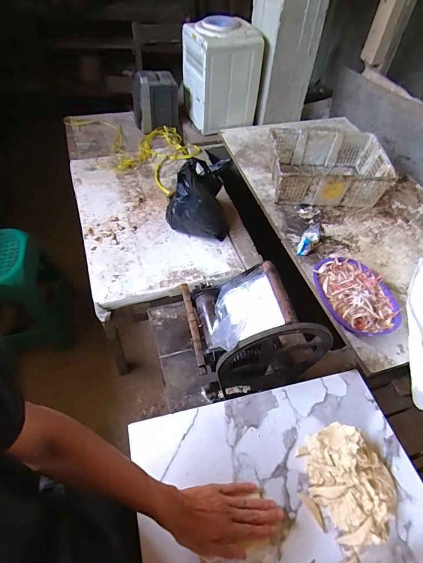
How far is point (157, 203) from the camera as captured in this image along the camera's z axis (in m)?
1.403

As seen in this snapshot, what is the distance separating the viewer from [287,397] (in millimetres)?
669

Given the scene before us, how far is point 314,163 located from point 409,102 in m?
0.511

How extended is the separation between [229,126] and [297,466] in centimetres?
162.1

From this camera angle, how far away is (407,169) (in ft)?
5.419

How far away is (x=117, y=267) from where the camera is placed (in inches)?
45.70

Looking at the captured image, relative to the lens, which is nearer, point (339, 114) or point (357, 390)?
point (357, 390)

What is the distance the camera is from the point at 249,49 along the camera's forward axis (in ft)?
5.088

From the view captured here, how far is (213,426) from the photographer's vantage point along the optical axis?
62.1 cm

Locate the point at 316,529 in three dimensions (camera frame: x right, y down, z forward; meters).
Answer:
(0.171, 0.405, 0.530)

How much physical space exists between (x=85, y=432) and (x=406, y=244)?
1.320 meters

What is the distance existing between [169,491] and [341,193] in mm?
1246

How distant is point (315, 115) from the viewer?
2127mm

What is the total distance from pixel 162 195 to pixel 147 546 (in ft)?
4.029

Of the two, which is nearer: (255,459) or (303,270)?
(255,459)

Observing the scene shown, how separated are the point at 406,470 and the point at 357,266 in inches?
26.08

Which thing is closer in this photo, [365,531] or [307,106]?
[365,531]

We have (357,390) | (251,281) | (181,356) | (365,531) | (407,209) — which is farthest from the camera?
(407,209)

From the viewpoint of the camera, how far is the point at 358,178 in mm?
1314

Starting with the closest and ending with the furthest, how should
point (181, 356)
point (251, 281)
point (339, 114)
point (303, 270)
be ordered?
point (251, 281) → point (181, 356) → point (303, 270) → point (339, 114)

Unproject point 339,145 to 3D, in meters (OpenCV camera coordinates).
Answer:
(0.582, -0.621, 1.520)

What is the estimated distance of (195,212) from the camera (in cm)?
117.4

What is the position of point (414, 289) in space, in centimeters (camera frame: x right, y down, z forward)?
(61.6, 2.4, 100.8)
